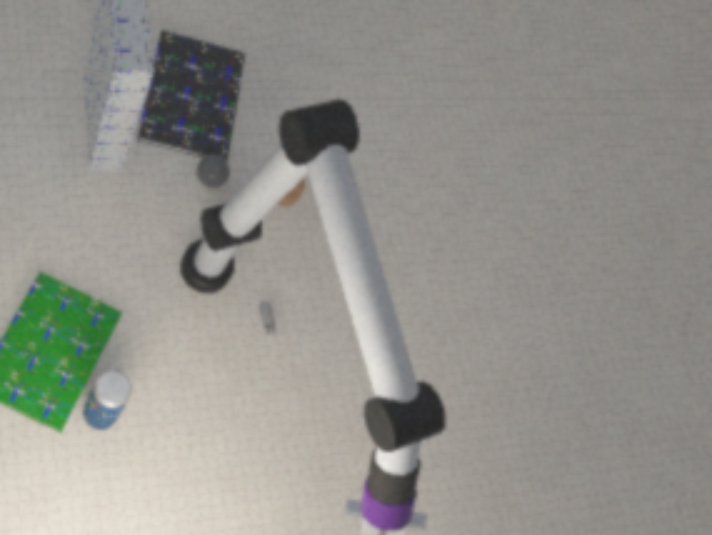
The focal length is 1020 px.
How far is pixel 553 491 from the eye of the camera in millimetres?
1708

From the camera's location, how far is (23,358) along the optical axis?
1.46 meters

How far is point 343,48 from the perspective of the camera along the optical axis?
191.9 centimetres

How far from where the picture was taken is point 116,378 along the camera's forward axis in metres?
1.38

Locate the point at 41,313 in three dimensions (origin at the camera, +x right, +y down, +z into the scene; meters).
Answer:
(-0.474, 0.070, 1.499)

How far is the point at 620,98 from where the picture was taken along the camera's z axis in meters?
2.11

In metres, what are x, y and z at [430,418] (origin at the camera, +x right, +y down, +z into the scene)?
(0.083, 0.171, 1.184)

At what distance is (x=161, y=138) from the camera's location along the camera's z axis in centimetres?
169.1

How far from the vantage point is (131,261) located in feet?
5.25

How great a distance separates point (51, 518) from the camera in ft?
4.61

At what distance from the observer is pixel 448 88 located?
77.51 inches
